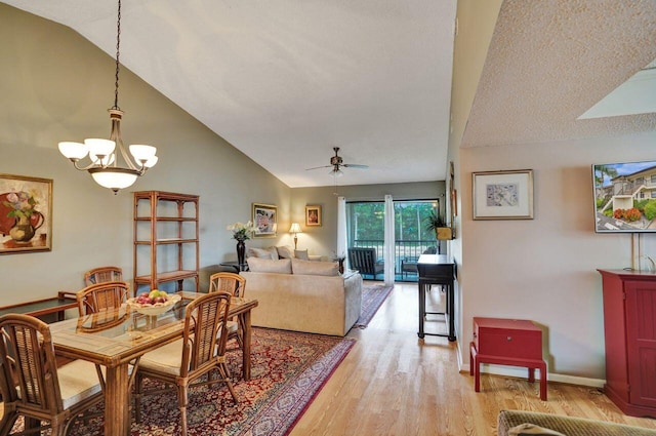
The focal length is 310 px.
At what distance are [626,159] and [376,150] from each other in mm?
3656

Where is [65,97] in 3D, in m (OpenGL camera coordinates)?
(-2.97, 1.35, -3.50)

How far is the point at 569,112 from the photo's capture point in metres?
2.15

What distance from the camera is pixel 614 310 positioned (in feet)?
7.98

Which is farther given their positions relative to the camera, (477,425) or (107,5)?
(107,5)

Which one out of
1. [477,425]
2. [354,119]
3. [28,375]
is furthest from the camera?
[354,119]

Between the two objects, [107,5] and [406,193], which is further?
[406,193]

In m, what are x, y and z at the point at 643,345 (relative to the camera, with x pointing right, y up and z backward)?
(2.28, -0.92, -2.24)

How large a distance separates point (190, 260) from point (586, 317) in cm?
511

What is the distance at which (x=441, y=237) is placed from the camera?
3936 mm

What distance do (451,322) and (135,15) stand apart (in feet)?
16.2

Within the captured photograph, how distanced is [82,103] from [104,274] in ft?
6.71

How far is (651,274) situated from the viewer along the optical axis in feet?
7.44

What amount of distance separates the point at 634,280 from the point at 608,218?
22.3 inches

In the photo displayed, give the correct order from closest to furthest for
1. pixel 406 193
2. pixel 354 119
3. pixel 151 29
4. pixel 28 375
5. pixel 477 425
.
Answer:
pixel 28 375, pixel 477 425, pixel 151 29, pixel 354 119, pixel 406 193

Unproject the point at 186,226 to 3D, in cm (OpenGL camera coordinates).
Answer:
(-232, -13, -507)

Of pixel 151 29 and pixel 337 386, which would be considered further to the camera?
pixel 151 29

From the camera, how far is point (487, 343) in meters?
2.58

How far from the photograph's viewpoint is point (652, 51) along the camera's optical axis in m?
1.42

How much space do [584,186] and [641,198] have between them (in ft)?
1.21

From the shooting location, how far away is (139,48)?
12.2 ft

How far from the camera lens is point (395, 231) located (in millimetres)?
7988

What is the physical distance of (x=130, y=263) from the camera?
425cm
